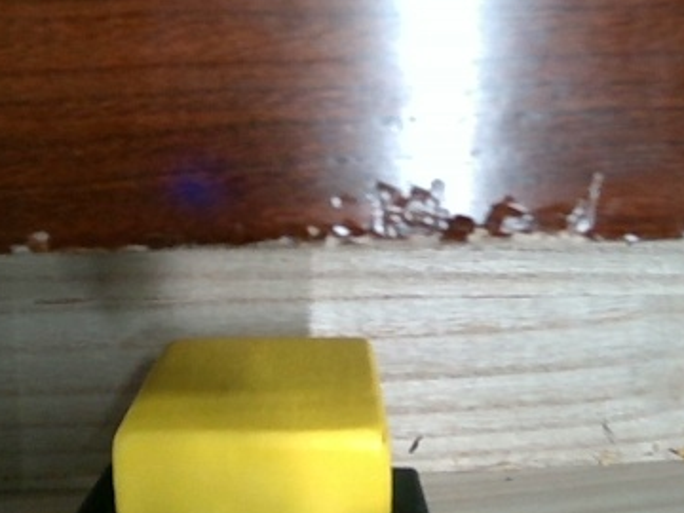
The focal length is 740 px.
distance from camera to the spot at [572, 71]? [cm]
Around 12.2 cm.

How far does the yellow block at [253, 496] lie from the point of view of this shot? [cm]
Around 13.2 cm.

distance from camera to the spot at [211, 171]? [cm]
Around 11.6 cm.

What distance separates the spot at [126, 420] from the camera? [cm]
Around 13.6 cm.

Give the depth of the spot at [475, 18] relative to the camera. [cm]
Around 11.8 cm.

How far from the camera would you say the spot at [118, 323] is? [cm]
Around 20.4 cm.

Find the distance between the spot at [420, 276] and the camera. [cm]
Around 21.4 cm.

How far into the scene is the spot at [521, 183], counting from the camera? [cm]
Around 12.4 cm.

